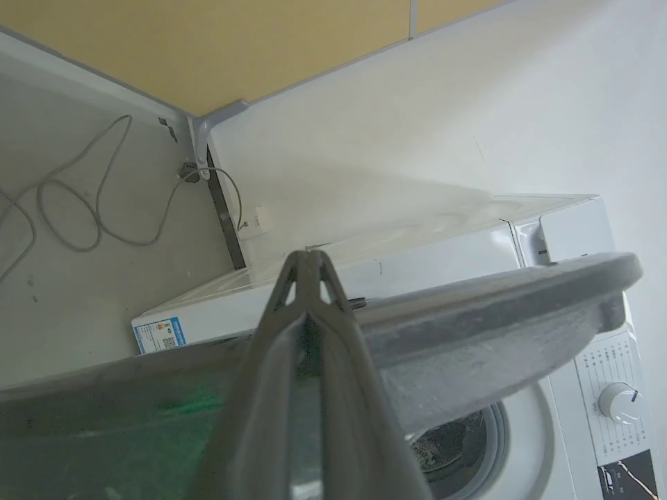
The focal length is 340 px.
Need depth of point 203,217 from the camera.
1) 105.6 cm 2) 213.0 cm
1)
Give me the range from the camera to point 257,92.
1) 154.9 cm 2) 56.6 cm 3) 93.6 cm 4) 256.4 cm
3)
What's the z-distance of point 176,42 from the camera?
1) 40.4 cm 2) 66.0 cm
2)
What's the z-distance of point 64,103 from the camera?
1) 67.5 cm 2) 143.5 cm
1)
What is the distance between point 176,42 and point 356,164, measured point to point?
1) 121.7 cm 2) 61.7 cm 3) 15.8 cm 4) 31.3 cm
2)
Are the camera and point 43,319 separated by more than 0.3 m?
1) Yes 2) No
1)
